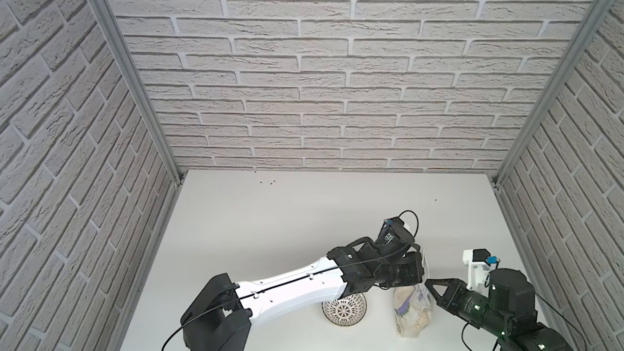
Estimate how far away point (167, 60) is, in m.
0.931
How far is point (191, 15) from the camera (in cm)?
84.4
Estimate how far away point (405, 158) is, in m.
1.201
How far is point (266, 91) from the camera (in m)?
1.002
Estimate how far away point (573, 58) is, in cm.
89.1
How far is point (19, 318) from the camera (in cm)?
61.6
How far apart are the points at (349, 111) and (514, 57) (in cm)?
46.9
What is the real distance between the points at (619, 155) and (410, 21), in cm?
57.5
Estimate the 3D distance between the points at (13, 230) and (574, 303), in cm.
126.7
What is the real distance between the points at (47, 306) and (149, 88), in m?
0.638
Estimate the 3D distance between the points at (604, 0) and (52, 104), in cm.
123.2
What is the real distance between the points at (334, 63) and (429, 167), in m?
0.529
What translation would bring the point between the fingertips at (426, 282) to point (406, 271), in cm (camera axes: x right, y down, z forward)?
-6.2, -4.0, -7.4
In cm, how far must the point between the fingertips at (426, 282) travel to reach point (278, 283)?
39.5
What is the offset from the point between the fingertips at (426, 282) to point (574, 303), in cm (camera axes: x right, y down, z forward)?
43.5, 8.5, 13.6
